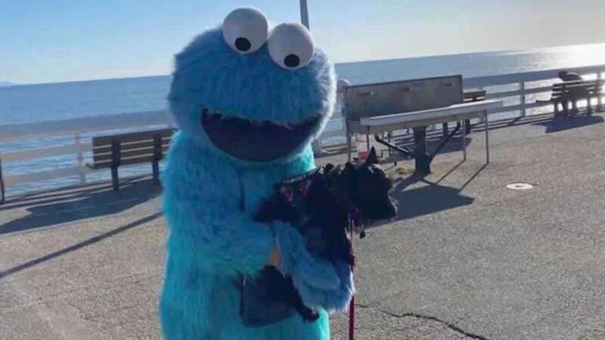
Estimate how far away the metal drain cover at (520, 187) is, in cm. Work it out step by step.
Endpoints: (505, 186), (534, 186)
True size ≈ 31.2 cm
Apparent size = 534 - 505 = 29 px
Focal length ≈ 790 px
Depth = focal length × true size / apparent size = 790 × 31.2 / 29 = 849.9 cm
